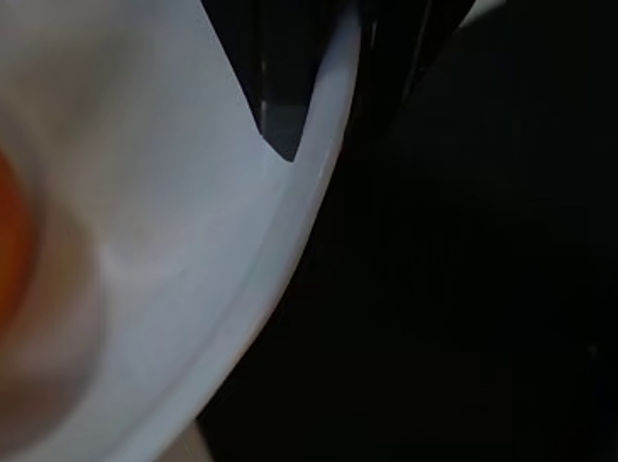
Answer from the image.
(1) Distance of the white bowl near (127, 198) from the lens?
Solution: 13.5 centimetres.
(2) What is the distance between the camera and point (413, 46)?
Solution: 7.9 centimetres.
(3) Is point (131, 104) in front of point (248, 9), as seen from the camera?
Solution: No.
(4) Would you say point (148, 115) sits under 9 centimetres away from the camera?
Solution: No.
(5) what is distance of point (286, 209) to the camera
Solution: 7.5 centimetres.
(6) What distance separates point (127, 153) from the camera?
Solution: 13.9 centimetres.
